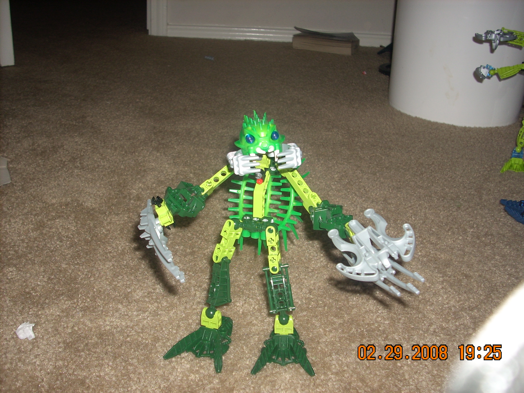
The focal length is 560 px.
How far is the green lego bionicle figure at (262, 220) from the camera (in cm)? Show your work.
Edges: (139, 226), (422, 281)
Real size ≈ 23.0 cm
Size in pixels = √((422 - 139)² + (281 - 226)²) = 288 px
Distance from the camera = focal length × real size / size in pixels = 560 × 23.0 / 288 = 44.7 cm
